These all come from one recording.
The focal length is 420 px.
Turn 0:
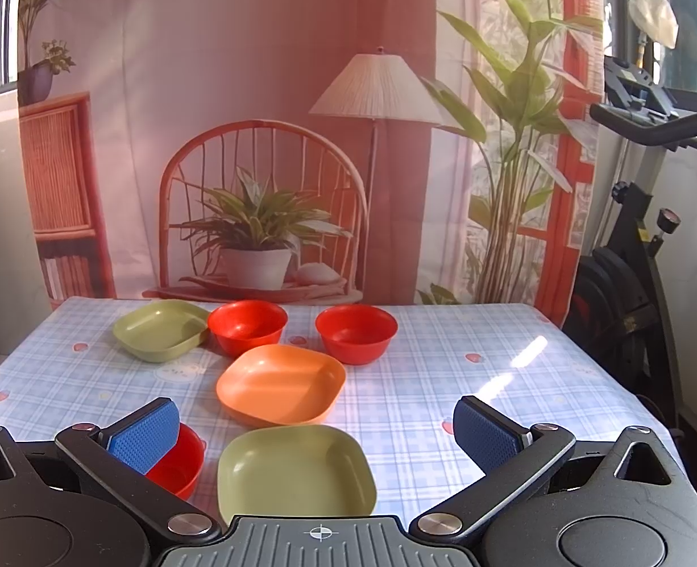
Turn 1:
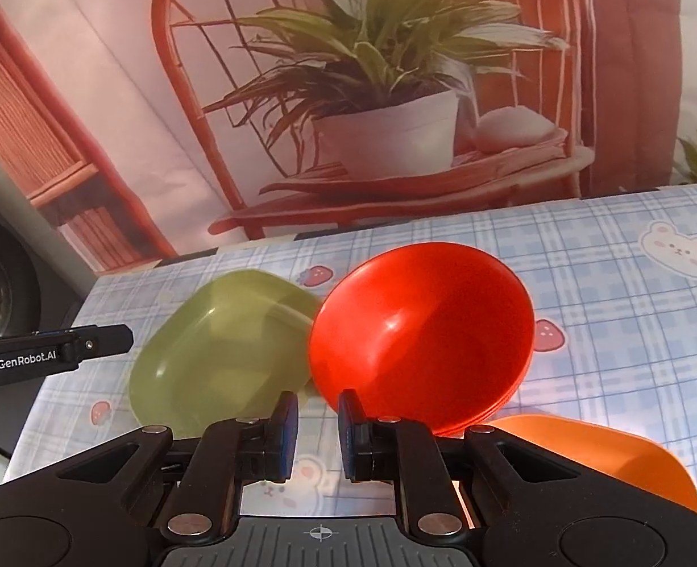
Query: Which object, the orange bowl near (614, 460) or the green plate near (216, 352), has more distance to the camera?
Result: I'd go with the green plate.
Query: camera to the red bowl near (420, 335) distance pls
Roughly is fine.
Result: Roughly 26 cm.
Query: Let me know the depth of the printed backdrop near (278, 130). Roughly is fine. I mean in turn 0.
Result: 72 cm or so.
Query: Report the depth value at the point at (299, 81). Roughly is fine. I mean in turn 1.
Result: About 36 cm.
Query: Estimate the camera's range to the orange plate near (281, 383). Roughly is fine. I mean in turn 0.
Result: Approximately 54 cm.
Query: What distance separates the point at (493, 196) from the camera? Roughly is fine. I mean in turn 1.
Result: Maybe 44 cm.
